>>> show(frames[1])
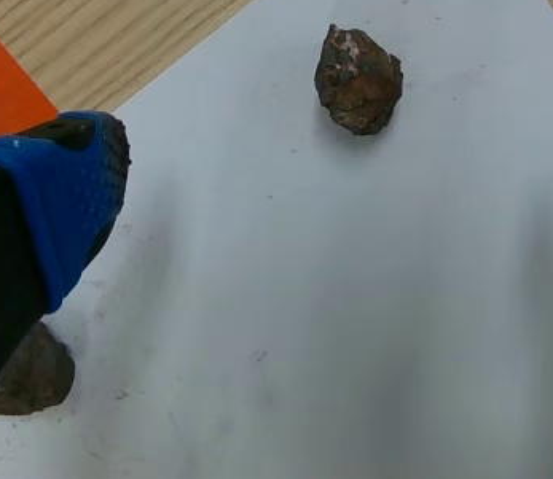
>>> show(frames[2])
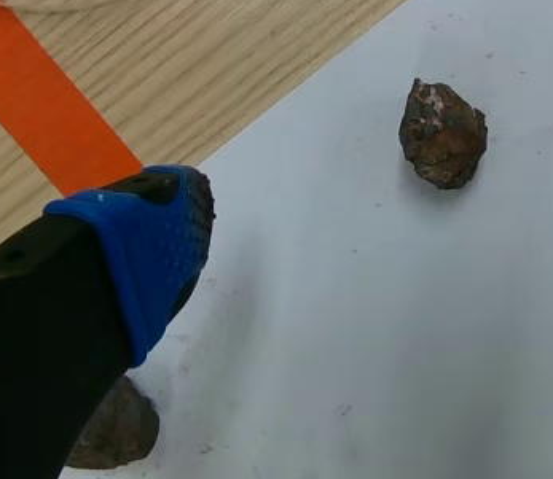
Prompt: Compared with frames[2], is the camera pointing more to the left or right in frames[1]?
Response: right

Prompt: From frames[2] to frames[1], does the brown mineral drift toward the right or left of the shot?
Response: left

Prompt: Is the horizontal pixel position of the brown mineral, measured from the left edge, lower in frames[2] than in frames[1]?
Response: no

